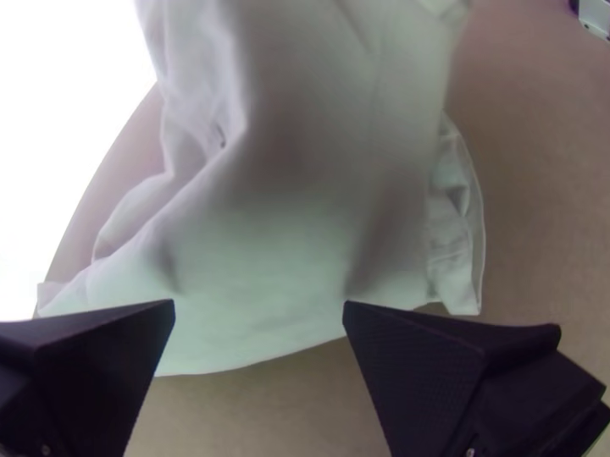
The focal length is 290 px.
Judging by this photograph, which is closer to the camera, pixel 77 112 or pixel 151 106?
pixel 151 106

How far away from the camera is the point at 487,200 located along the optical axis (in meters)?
0.16

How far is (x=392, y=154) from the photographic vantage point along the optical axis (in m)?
0.12

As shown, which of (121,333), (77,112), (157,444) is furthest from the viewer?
(77,112)

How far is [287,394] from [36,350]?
0.509 ft

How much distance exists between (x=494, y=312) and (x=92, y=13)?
0.81 metres

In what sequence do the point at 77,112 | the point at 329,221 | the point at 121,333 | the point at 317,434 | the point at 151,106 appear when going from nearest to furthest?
the point at 121,333, the point at 329,221, the point at 317,434, the point at 151,106, the point at 77,112

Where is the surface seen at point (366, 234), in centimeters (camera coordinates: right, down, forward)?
(2.6, 0.2, 11.9)

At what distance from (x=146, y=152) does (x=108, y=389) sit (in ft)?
1.12

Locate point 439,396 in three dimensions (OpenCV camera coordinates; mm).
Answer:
(33, 38, 55)

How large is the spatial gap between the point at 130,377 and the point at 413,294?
11.8cm

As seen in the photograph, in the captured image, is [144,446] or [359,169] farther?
[144,446]

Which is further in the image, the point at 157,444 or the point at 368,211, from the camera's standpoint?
the point at 157,444

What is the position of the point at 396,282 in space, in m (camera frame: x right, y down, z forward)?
(0.041, 0.023, 0.124)

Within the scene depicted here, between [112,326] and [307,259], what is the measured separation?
0.08 m

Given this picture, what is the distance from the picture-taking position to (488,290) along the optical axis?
14.0cm

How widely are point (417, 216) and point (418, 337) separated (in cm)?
7.1

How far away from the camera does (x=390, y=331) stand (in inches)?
3.09

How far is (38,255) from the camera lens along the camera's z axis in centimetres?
45.8

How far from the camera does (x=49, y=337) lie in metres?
0.04

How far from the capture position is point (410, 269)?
0.12 meters

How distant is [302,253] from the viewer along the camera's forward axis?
0.379ft

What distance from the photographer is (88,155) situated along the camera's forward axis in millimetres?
502
